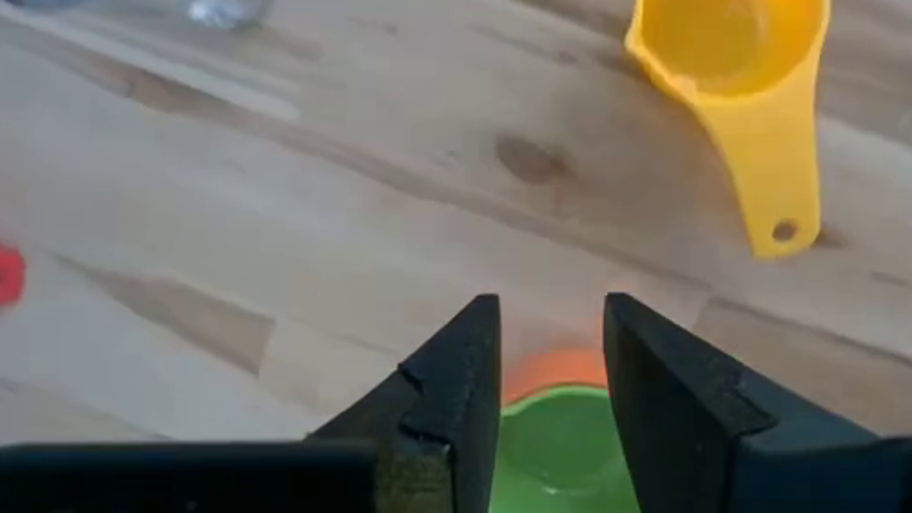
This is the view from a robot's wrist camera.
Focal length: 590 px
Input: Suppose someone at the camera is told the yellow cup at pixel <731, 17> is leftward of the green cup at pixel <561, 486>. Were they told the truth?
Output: no
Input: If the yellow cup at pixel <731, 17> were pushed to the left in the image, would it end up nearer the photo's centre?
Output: yes
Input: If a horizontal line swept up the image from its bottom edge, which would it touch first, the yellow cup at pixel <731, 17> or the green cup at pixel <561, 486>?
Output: the green cup
